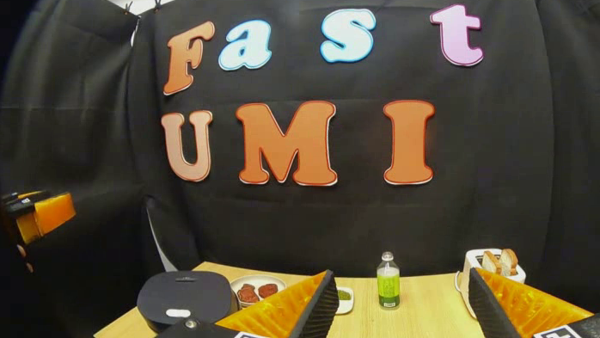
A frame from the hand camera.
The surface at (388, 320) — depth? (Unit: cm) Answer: About 60.2 cm
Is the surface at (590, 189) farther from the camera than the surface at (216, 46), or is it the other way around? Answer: The surface at (216, 46)
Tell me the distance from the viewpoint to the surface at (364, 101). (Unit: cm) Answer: About 84.3 cm
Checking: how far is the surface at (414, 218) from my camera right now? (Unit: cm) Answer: About 84.0 cm
